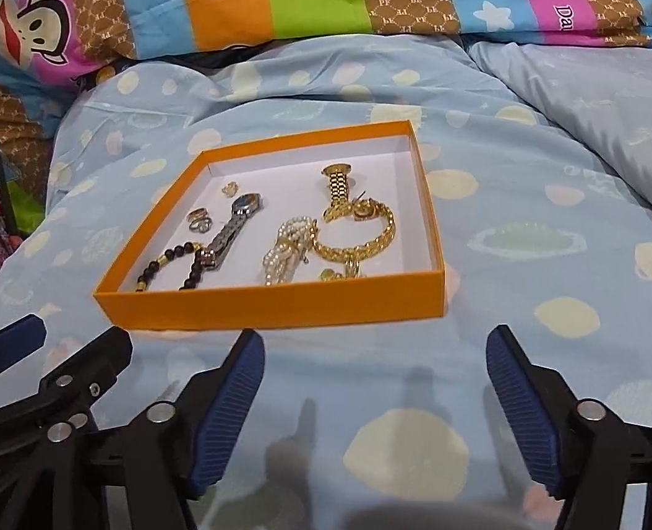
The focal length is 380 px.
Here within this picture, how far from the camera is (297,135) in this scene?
13.41 inches

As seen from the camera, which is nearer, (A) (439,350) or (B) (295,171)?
(A) (439,350)

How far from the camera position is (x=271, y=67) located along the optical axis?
51.4 cm

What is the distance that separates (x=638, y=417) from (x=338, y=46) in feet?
1.788

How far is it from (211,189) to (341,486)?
29.7cm

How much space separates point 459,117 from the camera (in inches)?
13.58

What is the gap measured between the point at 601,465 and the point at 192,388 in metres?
0.090

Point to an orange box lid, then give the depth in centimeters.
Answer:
[275, 306], 19.1 centimeters

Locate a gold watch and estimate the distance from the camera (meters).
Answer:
(338, 187), 0.290 meters

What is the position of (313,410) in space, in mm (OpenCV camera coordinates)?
(-7, 64, 161)

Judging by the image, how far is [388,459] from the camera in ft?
0.448

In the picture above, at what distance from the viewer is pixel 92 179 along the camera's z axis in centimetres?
48.9

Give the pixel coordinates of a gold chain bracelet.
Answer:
(359, 234)

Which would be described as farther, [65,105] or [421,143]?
[65,105]

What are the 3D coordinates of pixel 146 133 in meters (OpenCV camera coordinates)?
(-0.309, -0.212, 0.568)

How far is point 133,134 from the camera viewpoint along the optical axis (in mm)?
569

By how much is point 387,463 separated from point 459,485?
0.030m

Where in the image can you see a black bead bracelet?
(170, 263)

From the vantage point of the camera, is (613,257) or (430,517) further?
(613,257)

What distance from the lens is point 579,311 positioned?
0.162 metres

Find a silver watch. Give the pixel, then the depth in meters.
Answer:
(232, 231), 0.278 meters

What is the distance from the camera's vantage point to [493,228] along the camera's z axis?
0.749ft

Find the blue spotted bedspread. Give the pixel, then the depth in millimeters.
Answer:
(621, 256), 181 millimeters
